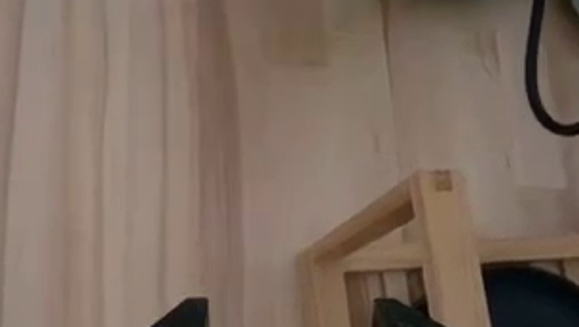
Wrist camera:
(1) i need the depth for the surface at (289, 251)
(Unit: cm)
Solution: Roughly 39.2 centimeters.
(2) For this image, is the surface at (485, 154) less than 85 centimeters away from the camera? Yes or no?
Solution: Yes.
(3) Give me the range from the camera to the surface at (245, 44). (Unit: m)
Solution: Roughly 0.439 meters.
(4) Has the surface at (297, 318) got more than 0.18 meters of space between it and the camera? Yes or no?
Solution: Yes.
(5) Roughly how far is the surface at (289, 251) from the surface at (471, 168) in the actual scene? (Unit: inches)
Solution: Roughly 6.0 inches.
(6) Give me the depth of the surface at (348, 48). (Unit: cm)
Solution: Roughly 46.0 centimeters.
